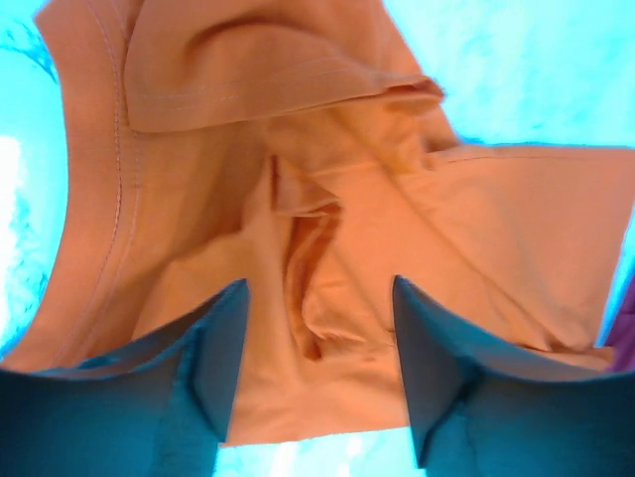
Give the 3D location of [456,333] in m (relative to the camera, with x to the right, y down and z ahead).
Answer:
(0.032, 0.022, 0.093)

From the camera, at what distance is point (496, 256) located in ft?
1.086

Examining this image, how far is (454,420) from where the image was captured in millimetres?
88

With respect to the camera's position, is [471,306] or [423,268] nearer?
[423,268]

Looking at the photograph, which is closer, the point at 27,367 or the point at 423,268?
the point at 27,367

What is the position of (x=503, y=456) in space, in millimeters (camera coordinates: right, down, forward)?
(32, 38, 67)

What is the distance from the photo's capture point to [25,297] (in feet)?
0.587

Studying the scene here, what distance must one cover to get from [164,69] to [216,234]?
0.270 ft

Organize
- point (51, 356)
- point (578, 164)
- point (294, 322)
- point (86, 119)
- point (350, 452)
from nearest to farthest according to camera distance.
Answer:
point (86, 119) → point (51, 356) → point (294, 322) → point (350, 452) → point (578, 164)

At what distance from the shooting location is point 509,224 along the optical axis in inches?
12.94

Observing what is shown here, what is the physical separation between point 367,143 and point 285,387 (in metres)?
0.158

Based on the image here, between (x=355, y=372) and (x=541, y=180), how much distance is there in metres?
0.235

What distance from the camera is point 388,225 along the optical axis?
0.274m

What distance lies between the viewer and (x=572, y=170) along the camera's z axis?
36.6 centimetres

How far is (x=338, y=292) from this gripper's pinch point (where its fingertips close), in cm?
10.9

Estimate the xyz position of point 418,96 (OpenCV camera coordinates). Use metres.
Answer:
(0.042, -0.063, 0.172)

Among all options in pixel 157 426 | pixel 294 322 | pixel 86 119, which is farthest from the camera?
pixel 294 322

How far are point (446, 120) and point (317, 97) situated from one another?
0.123 metres

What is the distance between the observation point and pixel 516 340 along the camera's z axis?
1.306 ft

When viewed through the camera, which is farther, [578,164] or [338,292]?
[578,164]

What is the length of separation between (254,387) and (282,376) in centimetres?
1.8

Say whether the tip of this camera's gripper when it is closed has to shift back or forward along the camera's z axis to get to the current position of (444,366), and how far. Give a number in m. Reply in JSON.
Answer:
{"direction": "back", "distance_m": 0.054}

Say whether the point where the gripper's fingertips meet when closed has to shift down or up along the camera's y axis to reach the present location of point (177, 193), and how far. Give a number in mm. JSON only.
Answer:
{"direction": "up", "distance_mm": 42}

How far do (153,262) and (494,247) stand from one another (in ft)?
0.861

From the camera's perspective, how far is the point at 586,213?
0.402 meters

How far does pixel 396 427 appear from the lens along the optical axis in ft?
1.129

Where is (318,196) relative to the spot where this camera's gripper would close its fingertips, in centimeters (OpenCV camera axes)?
(-0.1, -4.2, 6.1)
